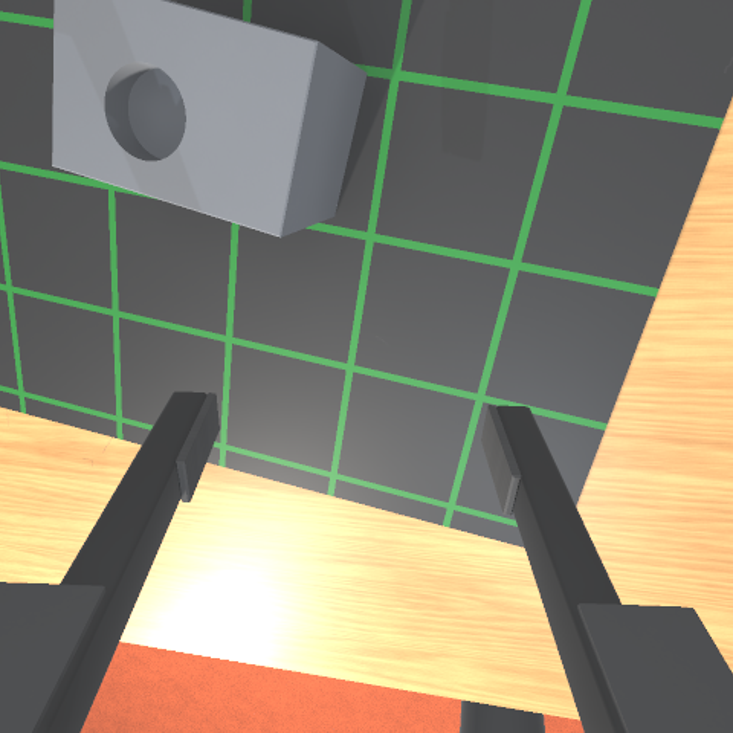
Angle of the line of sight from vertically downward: 25 deg
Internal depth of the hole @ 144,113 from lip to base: 1.2 cm
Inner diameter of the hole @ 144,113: 2.7 cm
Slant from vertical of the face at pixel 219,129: 90 deg
